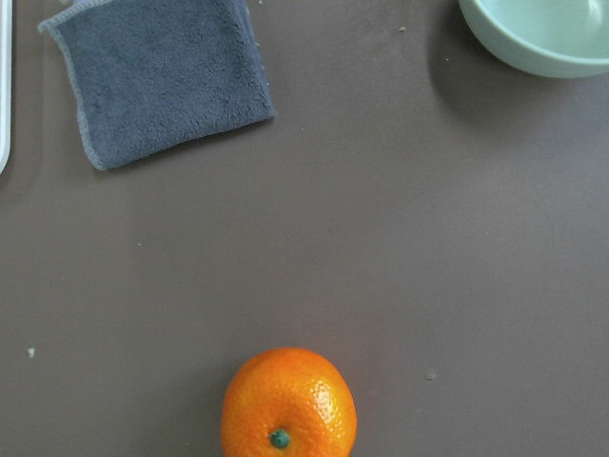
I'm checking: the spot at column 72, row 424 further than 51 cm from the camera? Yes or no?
No.

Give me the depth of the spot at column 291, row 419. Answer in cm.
21.2

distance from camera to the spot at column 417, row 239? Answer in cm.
27.2

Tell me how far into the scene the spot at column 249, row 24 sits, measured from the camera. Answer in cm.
29.5

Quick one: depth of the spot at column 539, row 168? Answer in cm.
27.1

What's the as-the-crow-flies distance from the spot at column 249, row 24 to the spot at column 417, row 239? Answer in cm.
18.0

